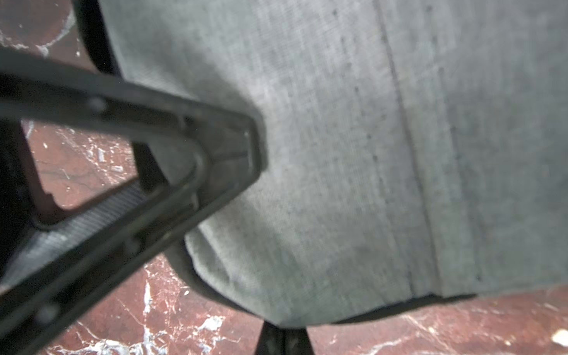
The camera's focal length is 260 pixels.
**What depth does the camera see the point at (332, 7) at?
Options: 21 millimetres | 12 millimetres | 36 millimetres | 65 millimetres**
65 millimetres

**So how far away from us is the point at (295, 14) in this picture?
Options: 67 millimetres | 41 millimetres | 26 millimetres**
67 millimetres

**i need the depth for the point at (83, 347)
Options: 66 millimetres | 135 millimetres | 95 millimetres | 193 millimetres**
193 millimetres

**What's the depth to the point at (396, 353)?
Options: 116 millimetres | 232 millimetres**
116 millimetres

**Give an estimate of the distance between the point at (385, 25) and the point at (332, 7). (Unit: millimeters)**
14 millimetres

